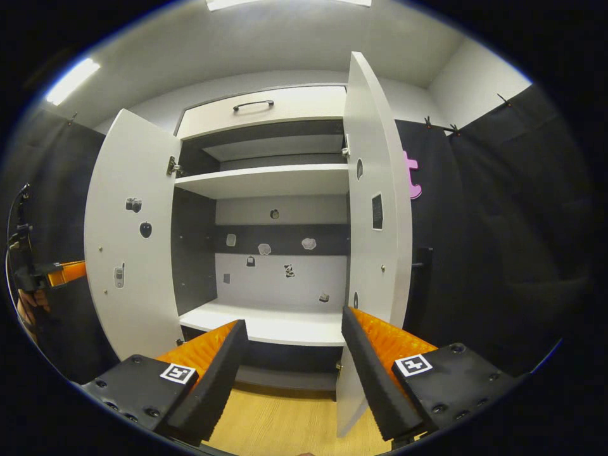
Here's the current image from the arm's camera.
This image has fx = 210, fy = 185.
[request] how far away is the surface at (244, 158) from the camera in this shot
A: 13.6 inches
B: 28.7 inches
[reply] B
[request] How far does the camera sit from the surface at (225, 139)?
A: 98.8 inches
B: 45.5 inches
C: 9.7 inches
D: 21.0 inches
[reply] D
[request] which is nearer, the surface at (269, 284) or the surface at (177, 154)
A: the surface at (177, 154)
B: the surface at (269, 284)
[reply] A
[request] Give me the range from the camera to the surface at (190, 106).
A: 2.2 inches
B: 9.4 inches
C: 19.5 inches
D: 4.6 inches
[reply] C
